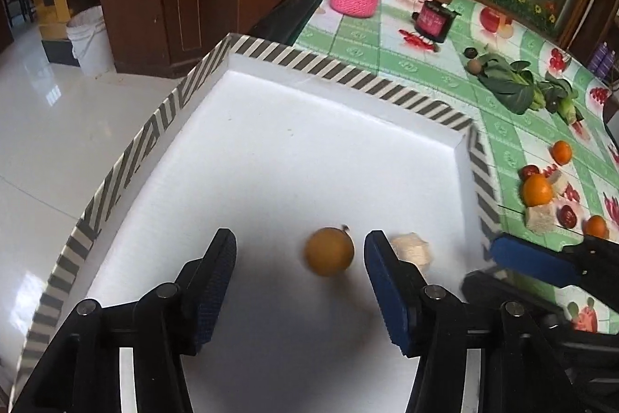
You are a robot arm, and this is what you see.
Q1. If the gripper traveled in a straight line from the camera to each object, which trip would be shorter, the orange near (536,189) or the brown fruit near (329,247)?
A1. The brown fruit

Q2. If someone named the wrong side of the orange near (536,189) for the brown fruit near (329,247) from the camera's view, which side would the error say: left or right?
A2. Right

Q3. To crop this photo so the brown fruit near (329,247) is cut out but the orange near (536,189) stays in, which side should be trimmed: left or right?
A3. Left

